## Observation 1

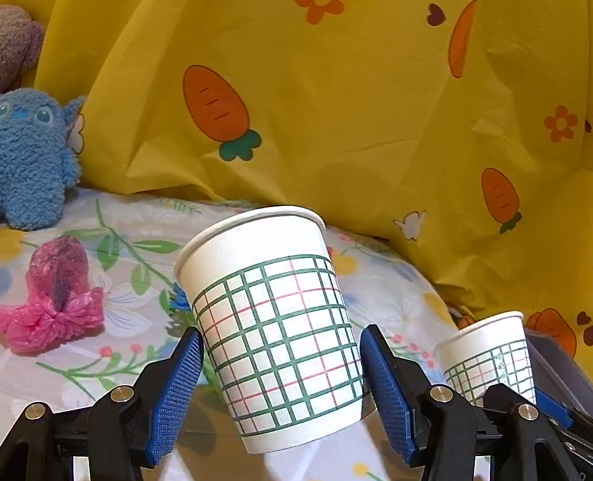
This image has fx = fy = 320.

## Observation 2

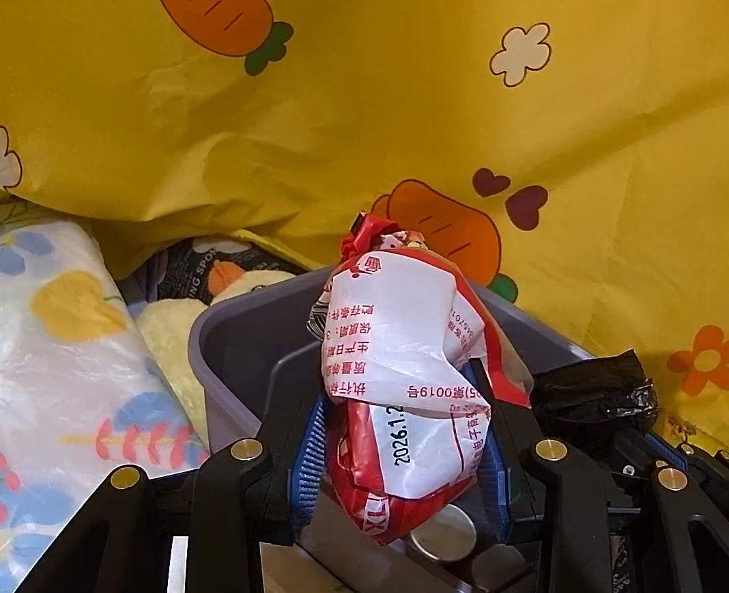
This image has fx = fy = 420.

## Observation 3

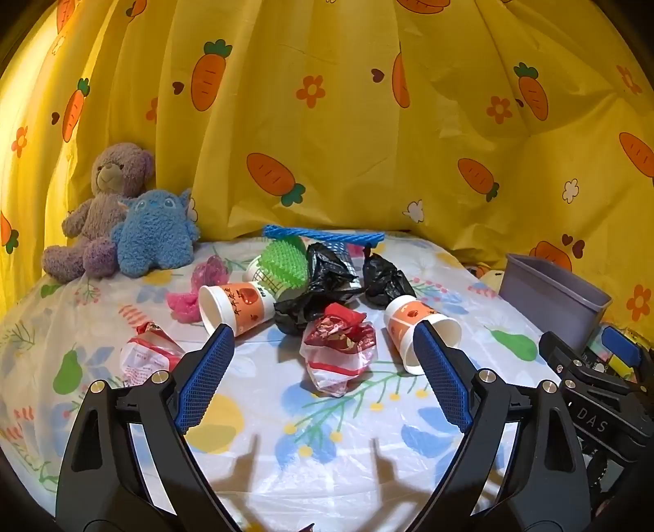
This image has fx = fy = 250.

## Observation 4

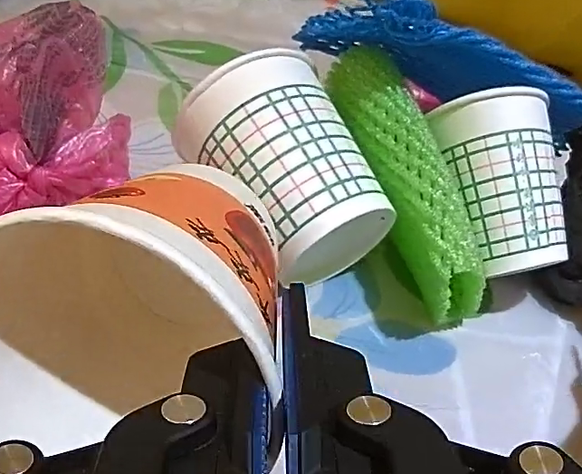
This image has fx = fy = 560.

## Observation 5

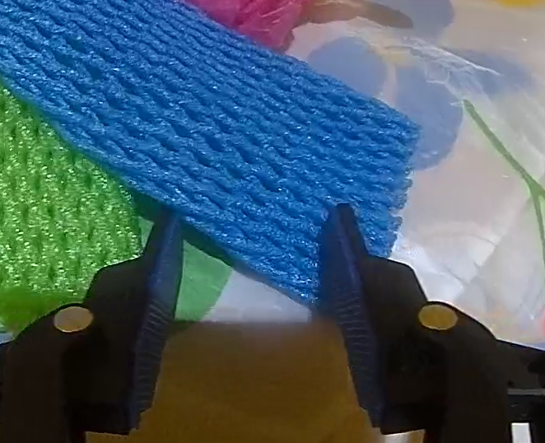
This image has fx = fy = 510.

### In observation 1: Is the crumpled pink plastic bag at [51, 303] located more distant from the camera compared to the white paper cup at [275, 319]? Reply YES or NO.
YES

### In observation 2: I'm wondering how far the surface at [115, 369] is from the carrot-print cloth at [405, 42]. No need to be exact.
41 cm

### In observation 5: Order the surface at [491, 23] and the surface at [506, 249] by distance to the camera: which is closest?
the surface at [506, 249]

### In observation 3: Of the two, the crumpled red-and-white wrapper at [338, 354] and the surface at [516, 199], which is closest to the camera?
the crumpled red-and-white wrapper at [338, 354]

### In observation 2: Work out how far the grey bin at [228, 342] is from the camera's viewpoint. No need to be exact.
23 cm

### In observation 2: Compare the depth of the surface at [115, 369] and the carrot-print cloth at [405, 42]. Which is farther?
the carrot-print cloth at [405, 42]

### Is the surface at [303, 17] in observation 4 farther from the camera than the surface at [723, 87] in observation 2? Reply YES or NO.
YES

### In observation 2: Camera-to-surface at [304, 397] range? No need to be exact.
10 cm

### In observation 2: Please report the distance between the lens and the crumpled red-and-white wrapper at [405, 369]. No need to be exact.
9 cm

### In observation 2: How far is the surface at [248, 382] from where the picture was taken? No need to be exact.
26 cm

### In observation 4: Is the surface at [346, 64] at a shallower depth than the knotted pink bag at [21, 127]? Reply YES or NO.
NO

